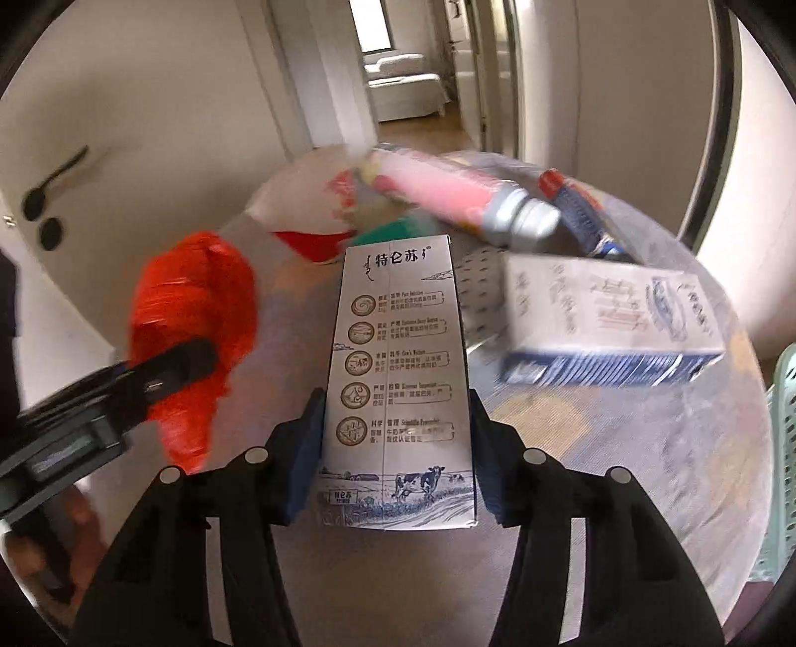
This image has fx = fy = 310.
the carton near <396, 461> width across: 1.9 inches
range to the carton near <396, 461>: 3.4 inches
